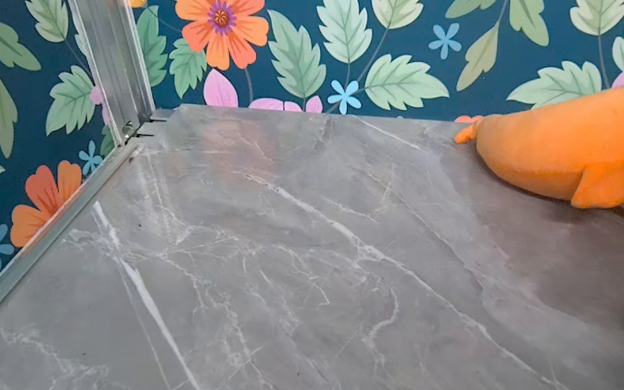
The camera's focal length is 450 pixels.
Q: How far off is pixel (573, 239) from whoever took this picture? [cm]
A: Somewhere near 29.3 centimetres.
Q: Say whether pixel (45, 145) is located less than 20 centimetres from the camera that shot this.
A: No.
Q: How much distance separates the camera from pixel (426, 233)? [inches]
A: Roughly 12.0 inches.
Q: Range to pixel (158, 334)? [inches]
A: Estimated at 9.7 inches.
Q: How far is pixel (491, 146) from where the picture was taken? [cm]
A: Looks like 34.3 centimetres.
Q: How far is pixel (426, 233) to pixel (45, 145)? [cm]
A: It's about 32.6 centimetres.
